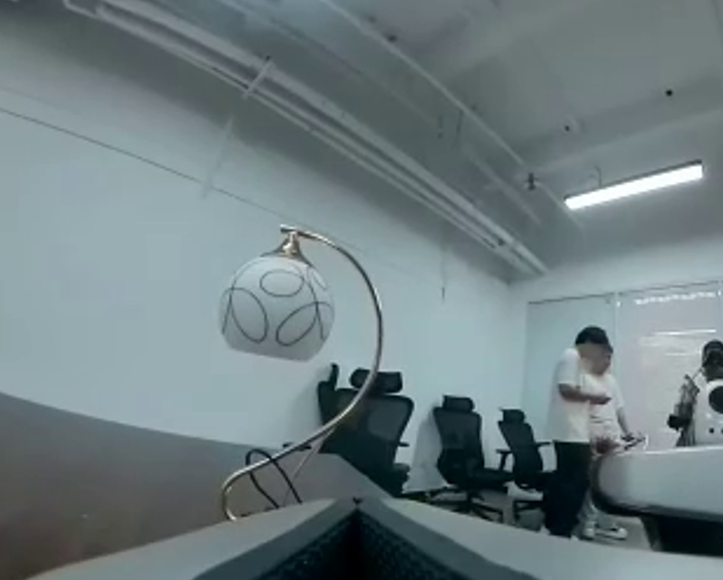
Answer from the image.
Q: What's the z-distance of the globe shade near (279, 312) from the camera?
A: 33 cm.
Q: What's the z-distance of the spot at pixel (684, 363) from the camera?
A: 256 cm.
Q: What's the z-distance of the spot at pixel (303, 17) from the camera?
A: 219 cm.
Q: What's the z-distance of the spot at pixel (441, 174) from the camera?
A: 332 cm.
